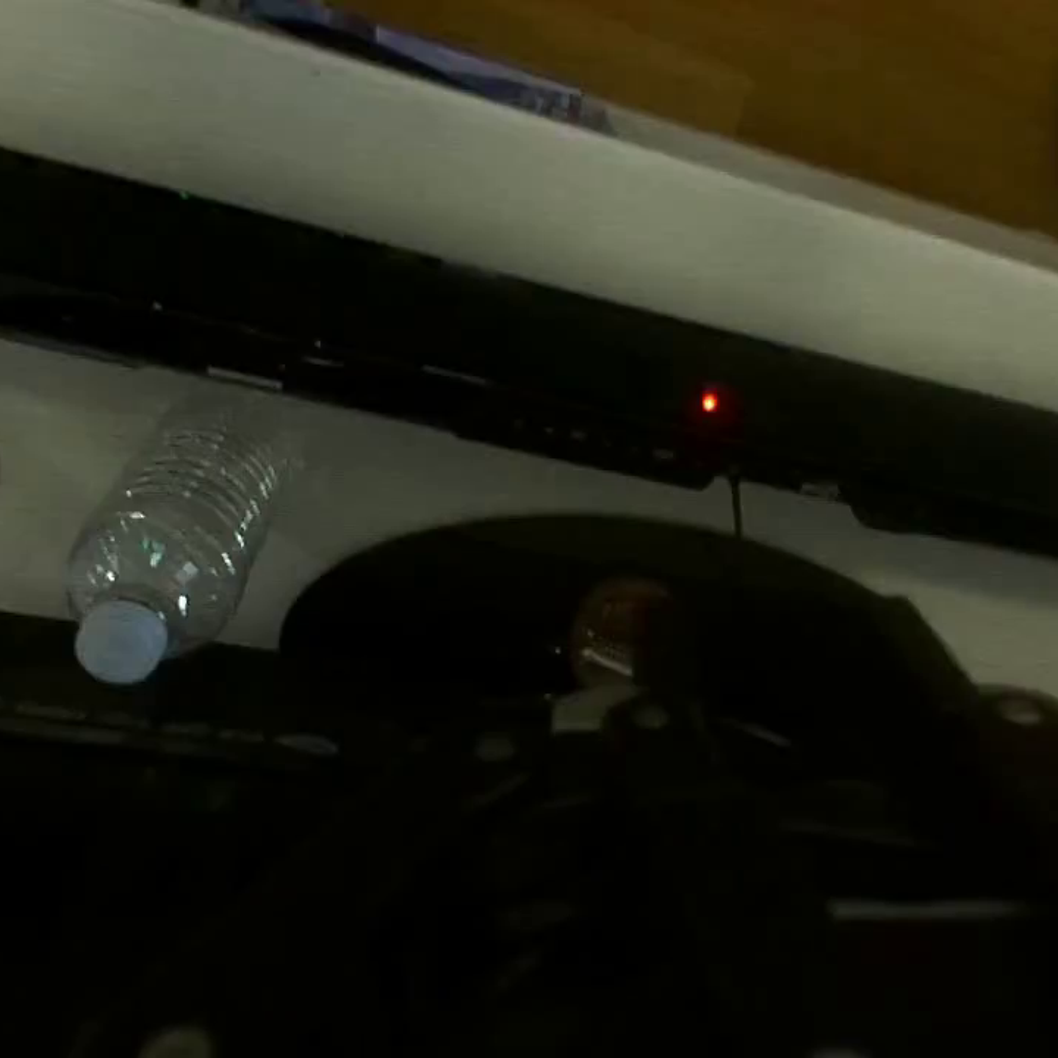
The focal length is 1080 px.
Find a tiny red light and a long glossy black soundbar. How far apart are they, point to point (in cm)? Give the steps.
Tiny red light: at (709, 403), depth ≈ 47.4 cm
Long glossy black soundbar: at (460, 340), depth ≈ 45.4 cm
Difference across the image ≈ 11.0 cm
Depth difference = 47.4 - 45.4 = 2.0 cm
Total distance = sqrt(difference across the image^2 + depth difference^2) = sqrt(11.0^2 + 2.0^2) = 11.2 cm
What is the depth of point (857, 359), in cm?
54.6
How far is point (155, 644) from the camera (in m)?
0.380
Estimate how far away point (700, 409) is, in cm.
47.3
